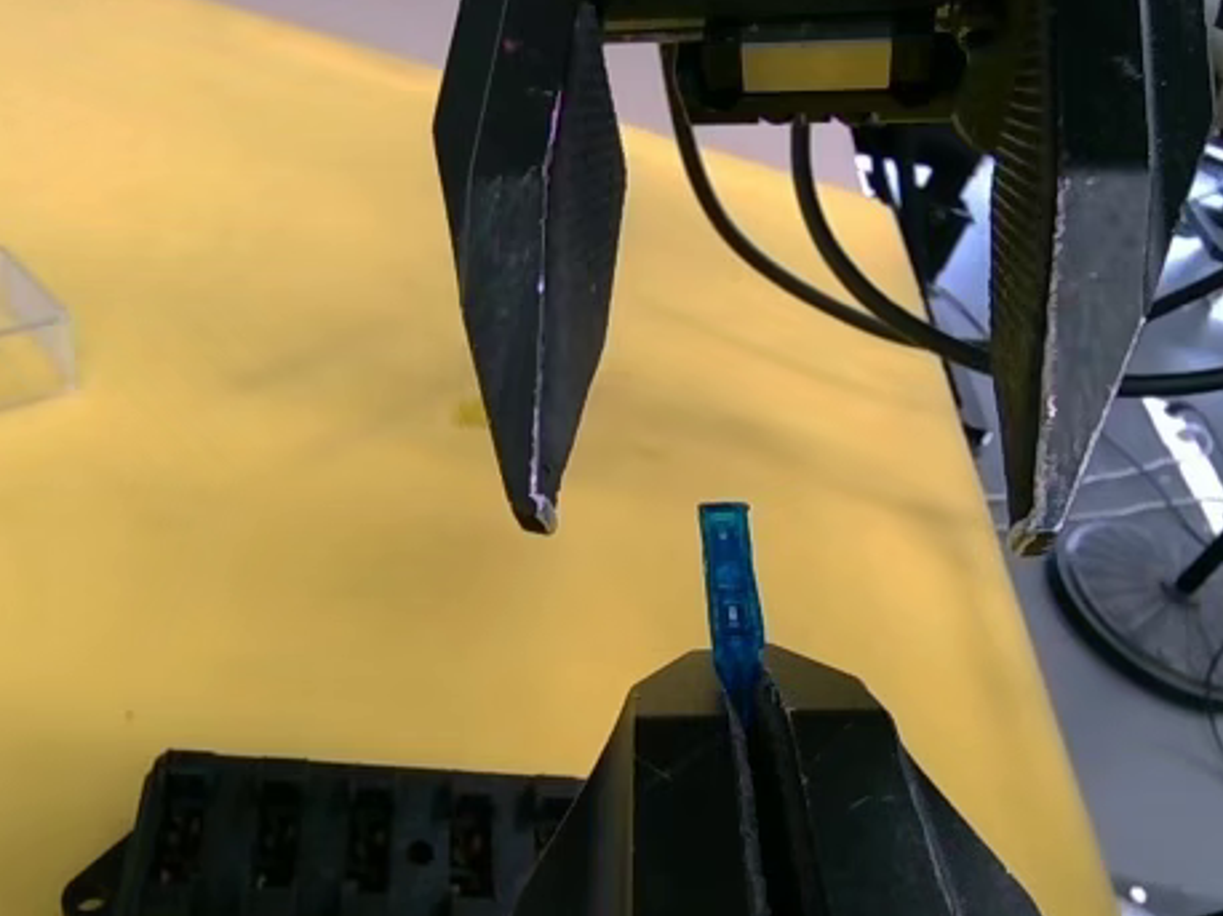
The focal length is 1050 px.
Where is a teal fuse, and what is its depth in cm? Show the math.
Pixel: (724, 596)
Edge pixels: (721, 504), (748, 724)
Span in the image = √((748 - 721)² + (724 - 504)²) = 222 px
True span ≈ 2.0 cm
Depth = focal length · true span / span in the image = 1050 · 2.0 / 222 = 9.5 cm
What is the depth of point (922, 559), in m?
0.31
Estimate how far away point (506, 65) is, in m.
0.10
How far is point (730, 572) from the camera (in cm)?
9.5
